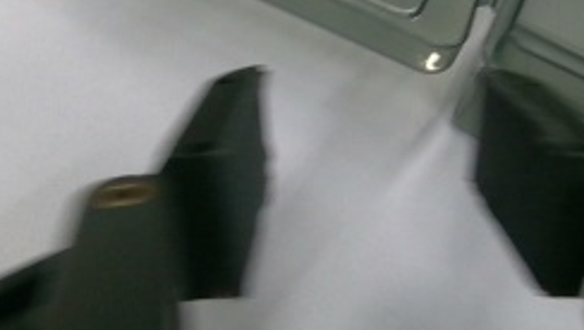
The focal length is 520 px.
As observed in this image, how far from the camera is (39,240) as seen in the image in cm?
12.5

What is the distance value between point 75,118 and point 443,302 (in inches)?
4.12

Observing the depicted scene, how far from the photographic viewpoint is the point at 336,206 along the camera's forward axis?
0.133m

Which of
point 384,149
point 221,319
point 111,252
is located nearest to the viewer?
point 111,252

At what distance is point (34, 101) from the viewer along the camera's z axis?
0.141 m

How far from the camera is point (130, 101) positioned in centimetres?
14.3

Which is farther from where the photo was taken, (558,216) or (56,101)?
(56,101)

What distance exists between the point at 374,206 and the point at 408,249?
14 mm

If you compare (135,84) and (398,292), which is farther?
(135,84)

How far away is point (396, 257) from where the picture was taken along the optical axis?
128 millimetres

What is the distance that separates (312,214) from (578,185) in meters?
0.069

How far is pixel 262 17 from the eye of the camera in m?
0.158

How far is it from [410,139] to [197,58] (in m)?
0.065

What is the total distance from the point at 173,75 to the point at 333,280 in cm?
7.2

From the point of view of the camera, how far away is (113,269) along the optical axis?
0.066 metres

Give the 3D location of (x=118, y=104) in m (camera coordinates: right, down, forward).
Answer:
(-0.046, -0.016, 0.142)

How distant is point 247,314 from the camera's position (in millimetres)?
120

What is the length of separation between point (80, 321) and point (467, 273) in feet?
0.317

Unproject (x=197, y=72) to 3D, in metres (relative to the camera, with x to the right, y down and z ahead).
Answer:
(-0.026, -0.026, 0.148)

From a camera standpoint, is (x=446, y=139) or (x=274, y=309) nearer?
(x=274, y=309)

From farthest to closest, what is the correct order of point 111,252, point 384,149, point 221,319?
point 384,149 → point 221,319 → point 111,252

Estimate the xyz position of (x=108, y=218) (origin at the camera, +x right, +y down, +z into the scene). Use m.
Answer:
(-0.025, 0.007, 0.075)

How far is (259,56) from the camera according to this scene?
0.152 metres
